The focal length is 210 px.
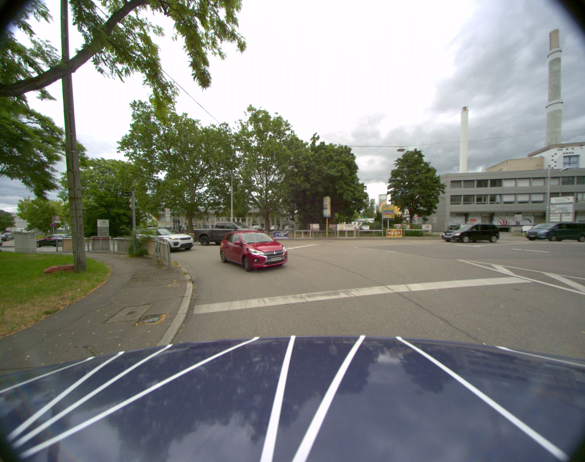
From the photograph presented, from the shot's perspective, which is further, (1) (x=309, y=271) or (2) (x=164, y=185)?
(2) (x=164, y=185)

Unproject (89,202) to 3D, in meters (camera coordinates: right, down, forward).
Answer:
(-28.38, -4.29, 28.57)

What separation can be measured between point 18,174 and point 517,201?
67310mm

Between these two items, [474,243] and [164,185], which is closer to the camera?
[474,243]

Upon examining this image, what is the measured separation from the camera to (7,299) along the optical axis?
14.9 ft

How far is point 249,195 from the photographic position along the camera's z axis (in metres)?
26.7

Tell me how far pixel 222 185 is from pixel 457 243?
2946cm

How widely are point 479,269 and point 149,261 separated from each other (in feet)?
45.5

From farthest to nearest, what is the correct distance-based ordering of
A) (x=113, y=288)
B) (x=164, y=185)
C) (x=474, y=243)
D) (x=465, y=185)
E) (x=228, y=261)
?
1. (x=465, y=185)
2. (x=164, y=185)
3. (x=474, y=243)
4. (x=228, y=261)
5. (x=113, y=288)

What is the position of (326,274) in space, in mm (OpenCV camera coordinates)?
(1160, 1442, 7207)

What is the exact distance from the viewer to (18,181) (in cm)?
933

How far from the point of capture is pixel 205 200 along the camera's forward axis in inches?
1173

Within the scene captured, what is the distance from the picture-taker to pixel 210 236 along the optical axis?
54.3 ft

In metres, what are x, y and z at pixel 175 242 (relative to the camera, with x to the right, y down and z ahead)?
(-7.41, 0.55, 12.86)

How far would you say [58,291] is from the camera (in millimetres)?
5185

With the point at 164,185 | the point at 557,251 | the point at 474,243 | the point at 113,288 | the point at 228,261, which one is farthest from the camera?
the point at 164,185

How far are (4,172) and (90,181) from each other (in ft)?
115

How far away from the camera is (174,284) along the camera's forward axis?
6.57m

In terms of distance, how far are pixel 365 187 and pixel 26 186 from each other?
2987 centimetres

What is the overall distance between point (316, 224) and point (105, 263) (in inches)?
890

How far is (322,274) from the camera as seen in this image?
7.24 metres

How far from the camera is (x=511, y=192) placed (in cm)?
4201

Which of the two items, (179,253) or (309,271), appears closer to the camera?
(309,271)
